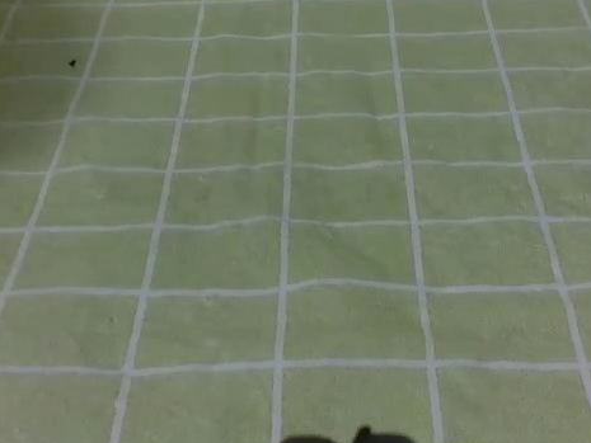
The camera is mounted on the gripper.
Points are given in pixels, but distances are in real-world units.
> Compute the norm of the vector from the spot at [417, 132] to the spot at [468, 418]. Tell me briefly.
approx 16.3 cm
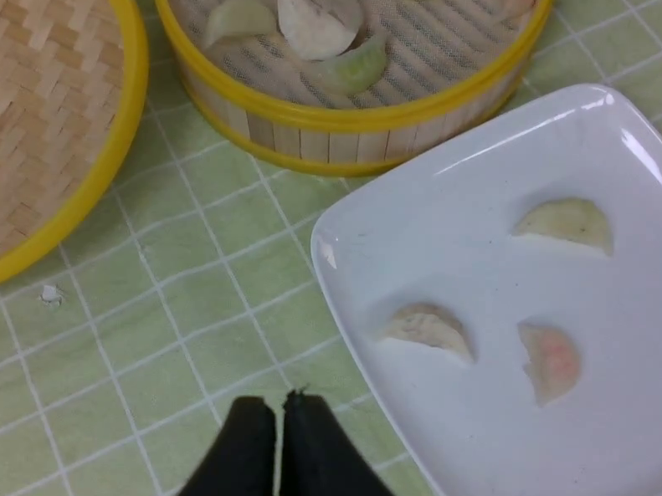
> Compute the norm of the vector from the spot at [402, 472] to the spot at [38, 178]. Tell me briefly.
approx 28.2 cm
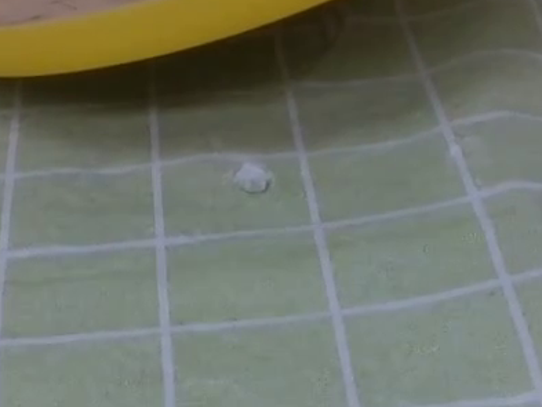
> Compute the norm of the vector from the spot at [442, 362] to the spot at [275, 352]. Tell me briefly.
approx 4.4 cm
